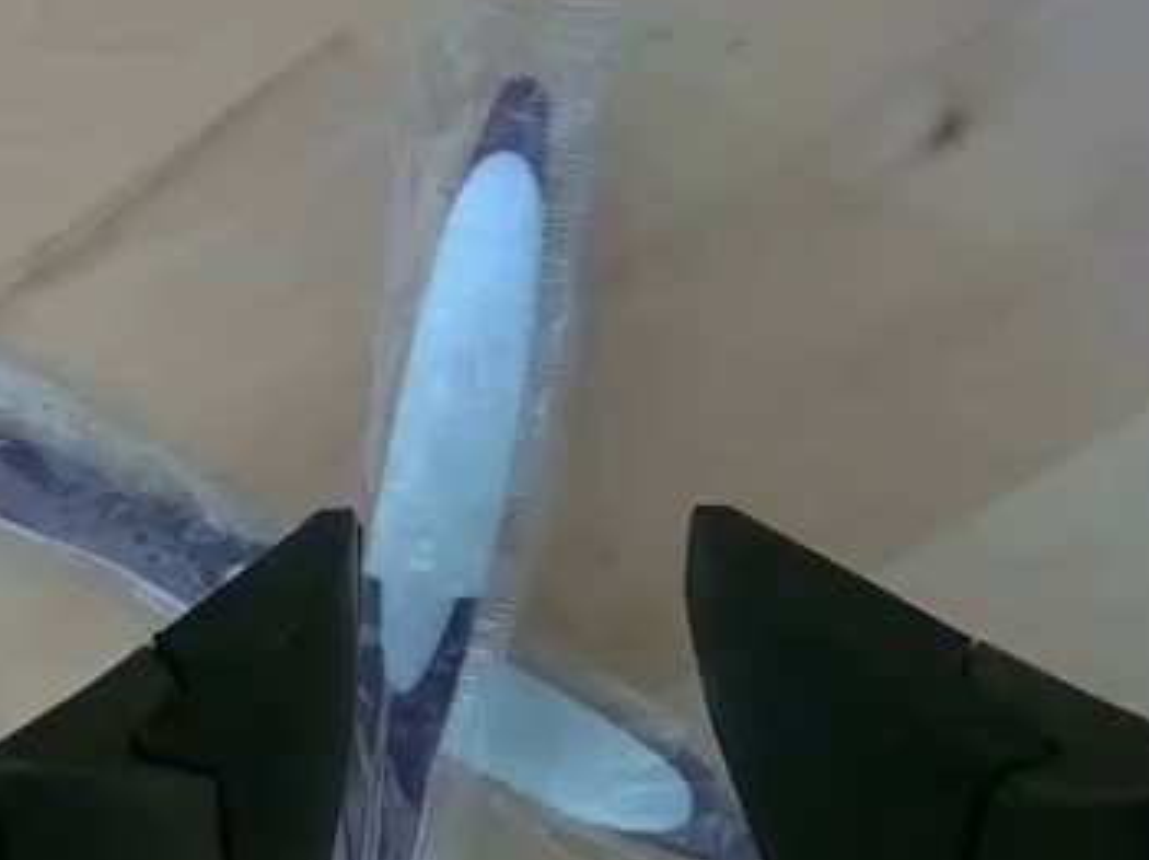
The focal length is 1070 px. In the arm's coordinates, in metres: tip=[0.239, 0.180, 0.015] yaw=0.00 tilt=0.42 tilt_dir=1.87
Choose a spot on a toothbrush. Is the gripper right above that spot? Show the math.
Toothbrush: at (553, 743)
Spot straight below the gripper: (521, 533)
Offset right in the image ≈ 0.003 m
Offset up in the image ≈ -0.025 m
Image right, in the arm's axes = (cos(yaw), sin(yaw)) = (cos(0.00), sin(0.00)) = (1.000, 0.000)
Image up, in the arm's axes = (-sin(yaw), cos(yaw)) = (0.000, 1.000)
Move = offset right · image right + offset up · image up = 0.003 · (1.000, 0.000) + (-0.025) · (0.000, 1.000) = (0.003, -0.025) m
New position = tip + move = (0.239, 0.180) + (0.003, -0.025) = (0.242, 0.155) m
Length of the move = √(0.003² + (-0.025)²) = 0.025 m
Lined up (within 0.02 m)? 0.025 ≥ 0.02, so no
